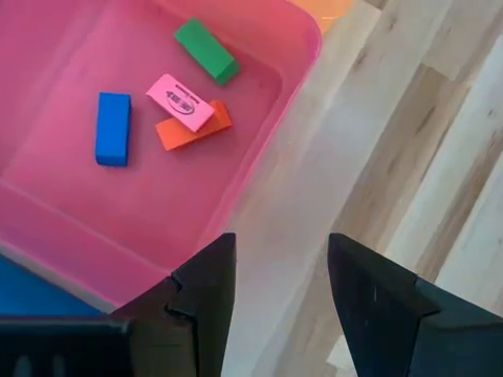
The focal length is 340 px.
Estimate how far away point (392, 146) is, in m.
0.251
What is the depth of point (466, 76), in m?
0.255
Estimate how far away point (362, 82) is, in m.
0.251
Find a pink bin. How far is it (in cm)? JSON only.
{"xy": [100, 225], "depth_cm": 23.8}
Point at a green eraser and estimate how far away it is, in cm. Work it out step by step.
Position in the image: (214, 58)
Opposite edges: (183, 25), (231, 77)
Apparent size = sqrt((231 - 183)^2 + (77 - 25)^2) = 71 px
Actual size ≈ 4.9 cm
Distance = focal length * actual size / apparent size = 340 * 4.9 / 71 = 23.5 cm
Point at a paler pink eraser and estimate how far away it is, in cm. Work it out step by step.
Position in the image: (181, 103)
Opposite edges: (170, 114), (189, 91)
Apparent size = sqrt((189 - 170)^2 + (114 - 91)^2) = 30 px
Actual size ≈ 2.0 cm
Distance = focal length * actual size / apparent size = 340 * 2.0 / 30 = 22.7 cm
